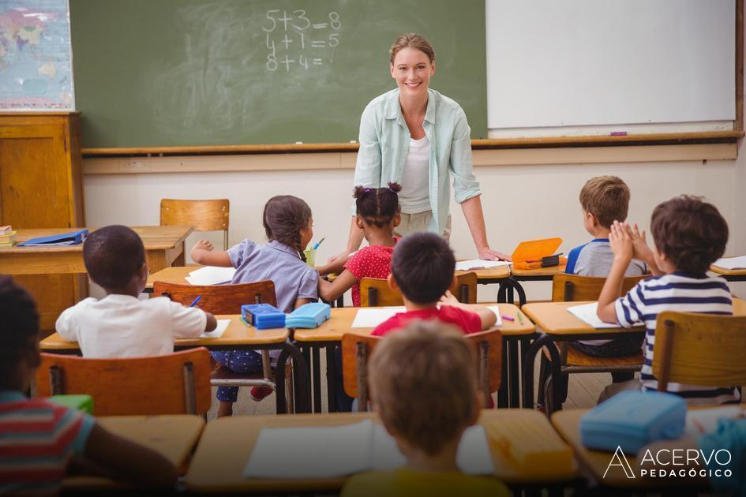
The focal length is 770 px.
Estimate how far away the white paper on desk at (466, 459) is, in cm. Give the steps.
Endpoints: (372, 448), (490, 450)
Physical size: about 22.5 cm
Size in the image = sqrt((490 - 372)^2 + (450 - 448)^2) = 118 px
Depth = focal length * physical size / size in the image = 770 * 22.5 / 118 = 146.8 cm
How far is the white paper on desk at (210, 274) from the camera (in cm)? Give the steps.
Endpoints: (185, 277), (233, 277)
Physical size: about 20.7 cm
Size in the image = 233 - 185 = 48 px
Depth = focal length * physical size / size in the image = 770 * 20.7 / 48 = 332.1 cm
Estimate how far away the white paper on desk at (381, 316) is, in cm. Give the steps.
Endpoints: (356, 313), (404, 311)
Physical size: about 16.3 cm
Size in the image = sqrt((404 - 356)^2 + (313 - 311)^2) = 48 px
Depth = focal length * physical size / size in the image = 770 * 16.3 / 48 = 261.5 cm
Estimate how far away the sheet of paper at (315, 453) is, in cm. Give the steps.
Endpoints: (249, 457), (371, 447)
Physical size: about 23.8 cm
Size in the image = sqrt((371 - 249)^2 + (457 - 447)^2) = 122 px
Depth = focal length * physical size / size in the image = 770 * 23.8 / 122 = 150.2 cm
